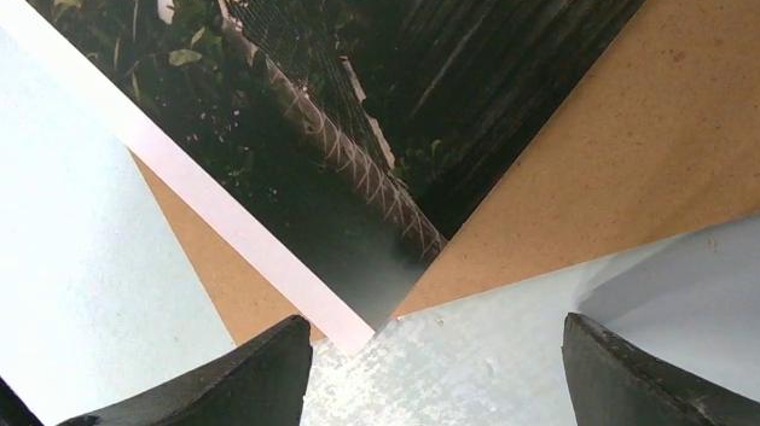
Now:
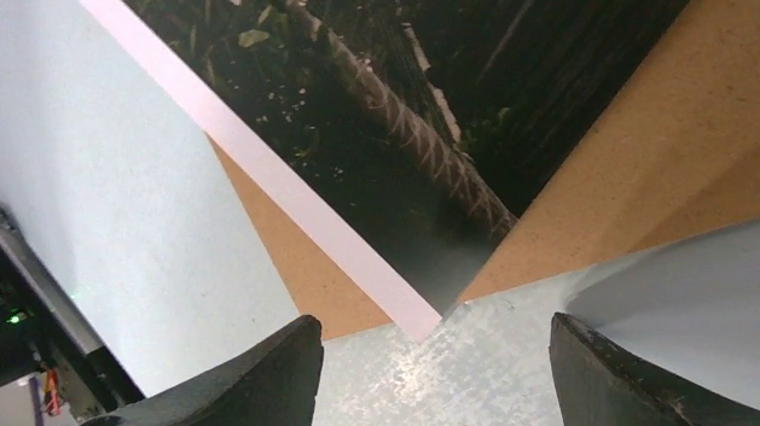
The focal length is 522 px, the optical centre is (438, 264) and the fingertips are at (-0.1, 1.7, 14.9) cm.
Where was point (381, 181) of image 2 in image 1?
[316, 202]
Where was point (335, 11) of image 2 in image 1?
[272, 39]
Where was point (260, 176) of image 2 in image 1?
[188, 194]
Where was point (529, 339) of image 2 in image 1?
[458, 351]
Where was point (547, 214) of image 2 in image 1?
[475, 236]
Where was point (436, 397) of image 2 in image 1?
[368, 409]
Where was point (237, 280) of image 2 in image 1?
[158, 298]
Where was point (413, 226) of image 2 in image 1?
[349, 246]
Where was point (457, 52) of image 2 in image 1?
[392, 86]
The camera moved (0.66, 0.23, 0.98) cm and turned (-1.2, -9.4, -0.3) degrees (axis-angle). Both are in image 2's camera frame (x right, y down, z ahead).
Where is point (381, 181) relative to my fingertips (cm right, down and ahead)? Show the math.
Match in image 1: (316, 202)
Lens distortion: small
Without the rotation = (316, 202) rotated by (1.2, 9.4, 0.3) degrees = (404, 192)
Disparity in x = 404 - 381 = 23 px
Pixels from centre = 404 - 438 = -34 px
Depth = (focal length * move right - pixels from centre * move ahead) / disparity = (522 * 0.66 - (-34) * 0.98) / 23 = (344.52 - (-33.32)) / 23 = 377.84 / 23 = 16.4 cm
Right of the camera = (x - centre x) * depth / focal length = (381 - 438) * 16.4 / 522 = -1.8 cm
Down from the camera = (y - centre y) * depth / focal length = (181 - 264) * 16.4 / 522 = -2.6 cm
Offset = (right, down, depth) - fingertips = (-1.8, -2.6, 16.4) - (-0.1, 1.7, 14.9) = (-1.7, -4.3, 1.5) cm
Between the fingers? no
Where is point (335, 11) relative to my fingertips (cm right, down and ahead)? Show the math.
Match in image 1: (272, 39)
Lens distortion: small
Without the rotation = (272, 39) rotated by (1.2, 9.4, 0.3) degrees = (362, 34)
Disparity in x = 362 - 335 = 27 px
Pixels from centre = 362 - 438 = -76 px
Depth = (focal length * move right - pixels from centre * move ahead) / disparity = (522 * 0.66 - (-76) * 0.98) / 27 = (344.52 - (-74.48)) / 27 = 419 / 27 = 15.5 cm
Right of the camera = (x - centre x) * depth / focal length = (335 - 438) * 15.5 / 522 = -3.1 cm
Down from the camera = (y - centre y) * depth / focal length = (11 - 264) * 15.5 / 522 = -7.5 cm
Offset = (right, down, depth) - fingertips = (-3.1, -7.5, 15.5) - (-0.1, 1.7, 14.9) = (-3.0, -9.2, 0.6) cm
Between the fingers? no
